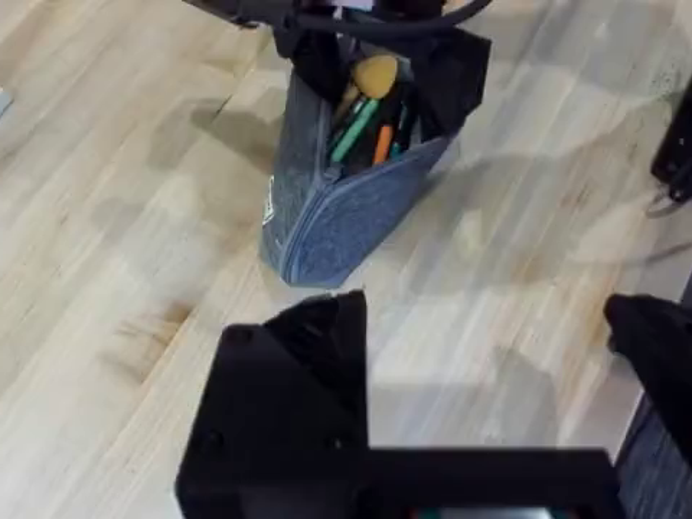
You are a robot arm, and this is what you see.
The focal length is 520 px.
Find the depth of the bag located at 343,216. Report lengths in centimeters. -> 39.4 cm
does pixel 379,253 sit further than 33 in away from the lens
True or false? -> false
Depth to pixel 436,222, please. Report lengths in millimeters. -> 467 mm
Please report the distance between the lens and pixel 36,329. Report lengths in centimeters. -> 44.8 cm
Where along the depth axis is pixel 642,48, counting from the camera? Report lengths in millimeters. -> 517 mm
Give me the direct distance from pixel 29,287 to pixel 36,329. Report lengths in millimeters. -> 38 mm
